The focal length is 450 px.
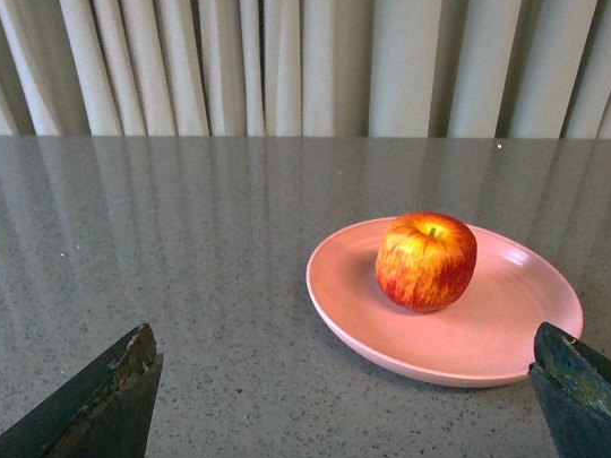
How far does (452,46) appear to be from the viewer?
2.244ft

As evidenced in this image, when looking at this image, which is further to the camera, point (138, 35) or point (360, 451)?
point (138, 35)

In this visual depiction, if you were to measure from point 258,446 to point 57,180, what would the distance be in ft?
1.514

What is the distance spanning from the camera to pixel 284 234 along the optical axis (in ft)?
1.469

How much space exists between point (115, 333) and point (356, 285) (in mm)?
185

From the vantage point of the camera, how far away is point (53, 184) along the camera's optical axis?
543 millimetres

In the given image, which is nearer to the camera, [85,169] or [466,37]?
[85,169]

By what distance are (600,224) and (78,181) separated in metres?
0.604

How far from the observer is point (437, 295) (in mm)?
311

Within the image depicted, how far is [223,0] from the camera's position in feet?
2.024

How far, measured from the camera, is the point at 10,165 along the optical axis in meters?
0.595

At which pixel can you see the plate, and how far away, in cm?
(501, 340), 31.5 cm

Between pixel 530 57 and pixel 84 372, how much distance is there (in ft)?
2.521

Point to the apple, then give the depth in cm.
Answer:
[426,261], 30.4 cm

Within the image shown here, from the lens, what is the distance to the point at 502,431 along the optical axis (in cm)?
25.4

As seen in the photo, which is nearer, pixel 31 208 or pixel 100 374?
pixel 100 374

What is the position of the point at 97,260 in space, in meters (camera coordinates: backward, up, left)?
(-0.399, -0.028, 0.186)

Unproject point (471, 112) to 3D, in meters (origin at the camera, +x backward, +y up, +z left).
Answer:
(-0.715, 0.183, -0.260)

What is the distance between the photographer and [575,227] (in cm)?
47.5
